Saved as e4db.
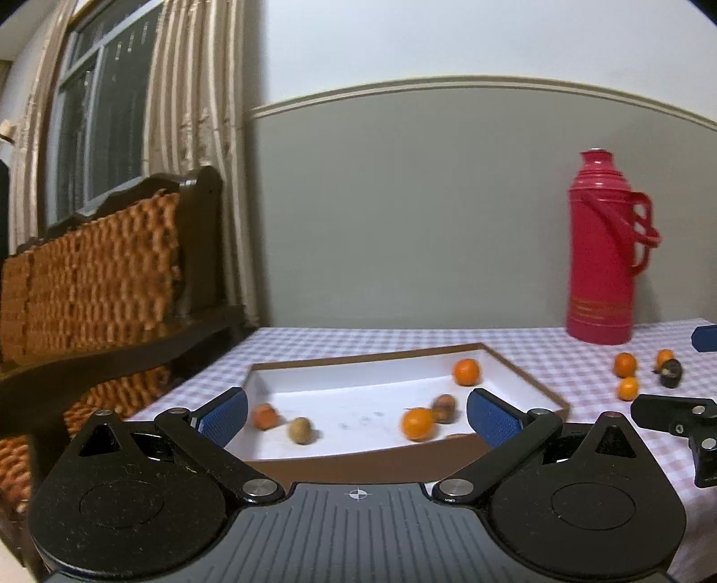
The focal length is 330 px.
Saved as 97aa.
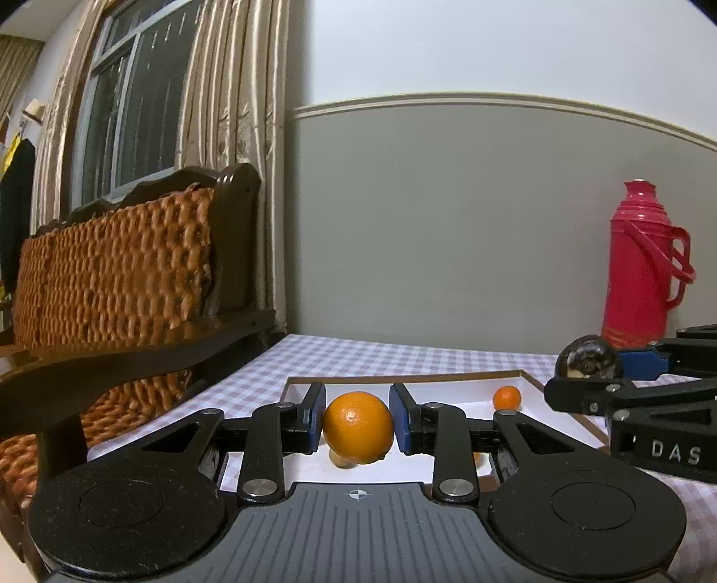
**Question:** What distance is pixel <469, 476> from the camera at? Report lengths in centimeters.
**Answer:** About 6.4 cm from the camera.

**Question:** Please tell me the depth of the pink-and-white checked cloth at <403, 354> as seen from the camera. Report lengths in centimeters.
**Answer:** 64.7 cm.

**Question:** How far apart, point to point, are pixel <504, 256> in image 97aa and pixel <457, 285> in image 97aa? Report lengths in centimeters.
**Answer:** roughly 12.2 cm

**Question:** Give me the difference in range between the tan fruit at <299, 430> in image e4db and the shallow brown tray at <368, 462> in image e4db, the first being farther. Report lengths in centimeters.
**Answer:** By about 7.7 cm.

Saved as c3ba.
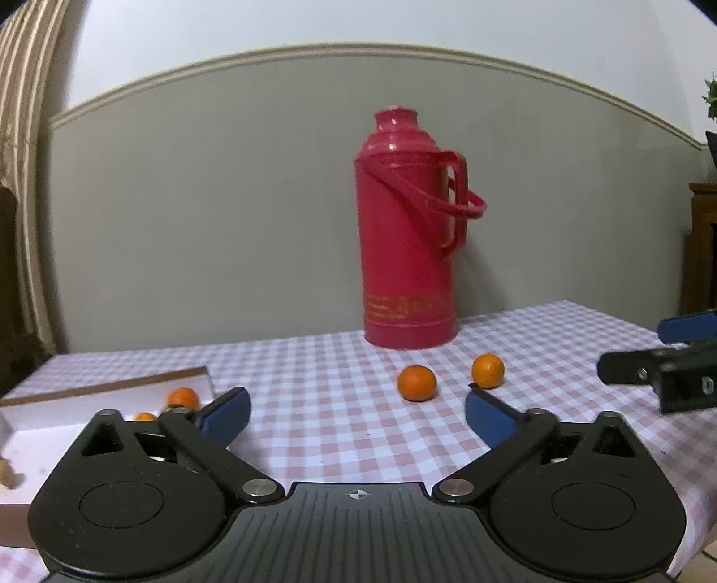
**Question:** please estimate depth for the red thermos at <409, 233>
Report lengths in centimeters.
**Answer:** Depth: 45.3 cm.

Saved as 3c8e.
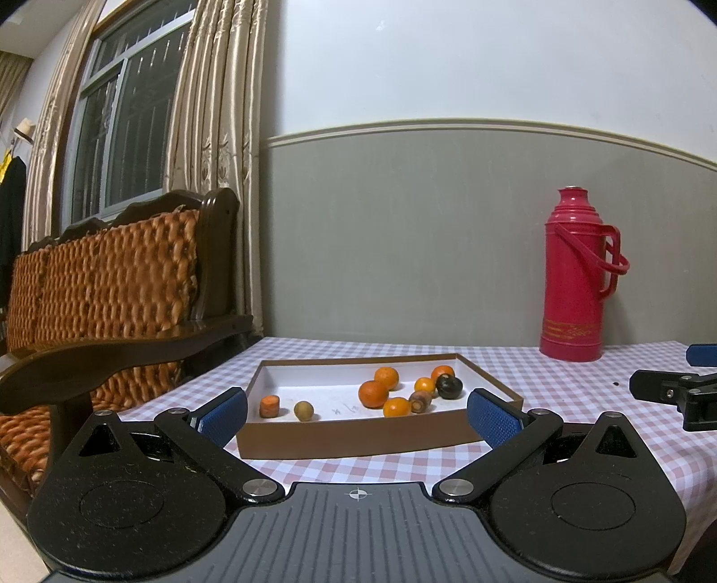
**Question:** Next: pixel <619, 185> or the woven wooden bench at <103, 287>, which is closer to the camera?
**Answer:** It looks like pixel <619, 185> is nearer.

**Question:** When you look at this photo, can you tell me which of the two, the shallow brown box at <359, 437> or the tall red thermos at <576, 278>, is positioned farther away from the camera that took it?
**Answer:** The tall red thermos is further away.

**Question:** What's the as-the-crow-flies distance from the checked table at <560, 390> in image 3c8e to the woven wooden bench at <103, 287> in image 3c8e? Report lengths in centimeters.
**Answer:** 117.5 cm or so.

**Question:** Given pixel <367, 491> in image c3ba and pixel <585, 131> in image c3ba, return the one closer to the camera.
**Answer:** Pretty sure it's pixel <367, 491> in image c3ba.

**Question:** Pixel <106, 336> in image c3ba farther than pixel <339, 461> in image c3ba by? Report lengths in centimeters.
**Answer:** Around 31.5 cm, I think.

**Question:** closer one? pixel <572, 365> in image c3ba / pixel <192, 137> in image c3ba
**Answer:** Pixel <572, 365> in image c3ba is in front.

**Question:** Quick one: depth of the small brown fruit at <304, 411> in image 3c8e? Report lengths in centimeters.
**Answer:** I'd estimate 40.3 cm.

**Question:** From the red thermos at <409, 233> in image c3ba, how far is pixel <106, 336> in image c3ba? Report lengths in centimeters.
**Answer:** Roughly 64.7 cm in a straight line.

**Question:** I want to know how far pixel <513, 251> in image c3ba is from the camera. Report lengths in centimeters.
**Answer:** Approximately 64.4 cm.

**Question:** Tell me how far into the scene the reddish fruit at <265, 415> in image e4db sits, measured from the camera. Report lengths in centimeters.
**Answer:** Depth: 35.0 cm.

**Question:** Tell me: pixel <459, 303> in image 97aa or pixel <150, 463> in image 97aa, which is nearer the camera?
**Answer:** It's pixel <150, 463> in image 97aa.

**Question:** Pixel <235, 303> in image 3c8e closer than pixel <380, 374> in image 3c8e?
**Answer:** no

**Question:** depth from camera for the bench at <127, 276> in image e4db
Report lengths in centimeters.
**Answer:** Maybe 65.9 cm.

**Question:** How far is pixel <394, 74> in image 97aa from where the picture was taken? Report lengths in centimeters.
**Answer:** Looks like 66.2 cm.

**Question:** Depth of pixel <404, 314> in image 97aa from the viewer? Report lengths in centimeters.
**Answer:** Depth: 74.1 cm.

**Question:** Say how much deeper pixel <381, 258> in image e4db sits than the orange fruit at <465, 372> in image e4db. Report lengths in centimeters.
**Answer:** 31.3 cm, approximately.

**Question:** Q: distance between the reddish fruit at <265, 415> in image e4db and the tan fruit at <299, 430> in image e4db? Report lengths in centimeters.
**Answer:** My estimate is 5.3 cm.

